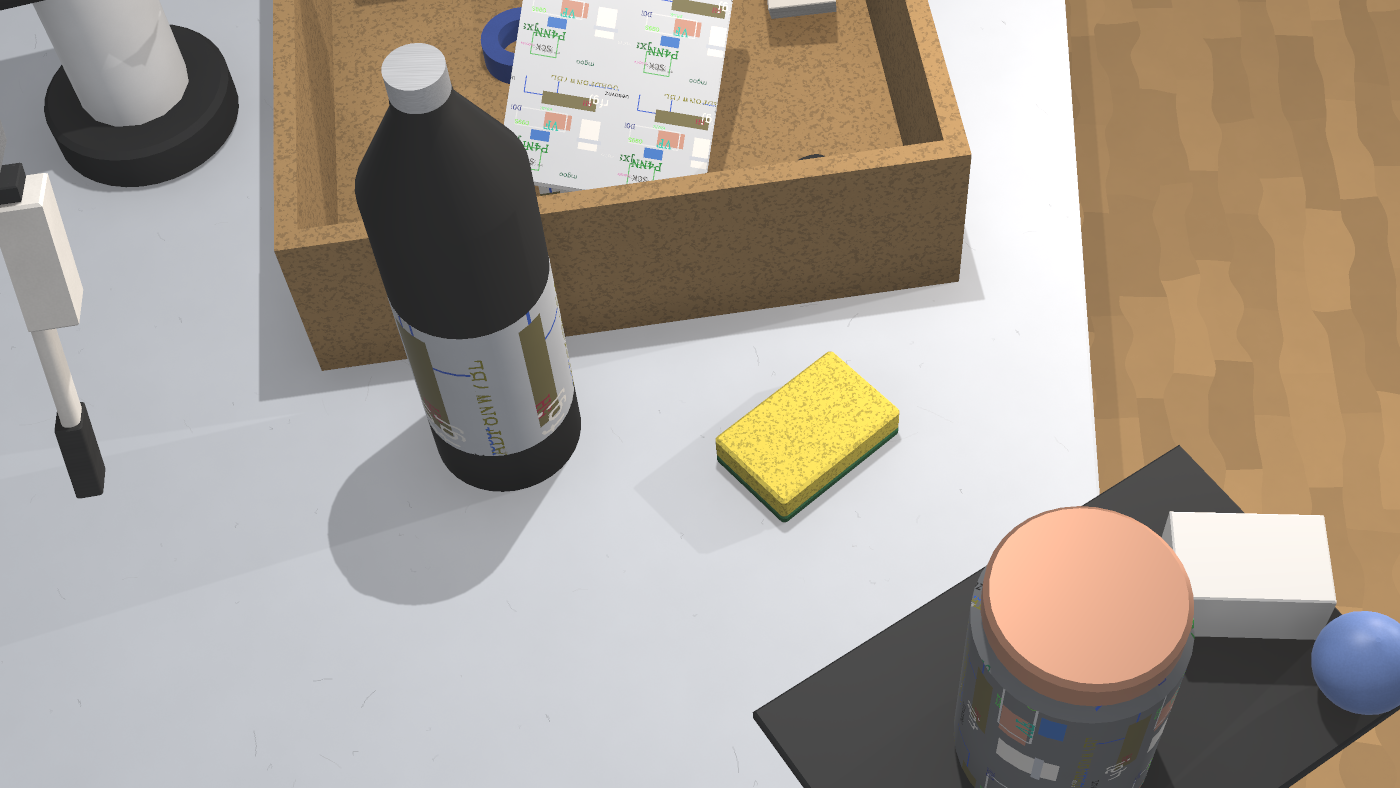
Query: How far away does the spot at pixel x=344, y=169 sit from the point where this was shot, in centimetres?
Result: 123.3 centimetres.
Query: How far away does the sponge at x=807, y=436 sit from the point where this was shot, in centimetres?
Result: 107.1 centimetres.
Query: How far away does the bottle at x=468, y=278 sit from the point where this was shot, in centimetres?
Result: 92.1 centimetres.
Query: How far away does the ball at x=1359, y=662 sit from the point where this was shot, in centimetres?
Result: 69.9 centimetres.
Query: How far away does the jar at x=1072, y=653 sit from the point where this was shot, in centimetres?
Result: 61.1 centimetres.
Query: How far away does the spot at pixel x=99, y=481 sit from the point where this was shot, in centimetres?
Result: 65.9 centimetres.
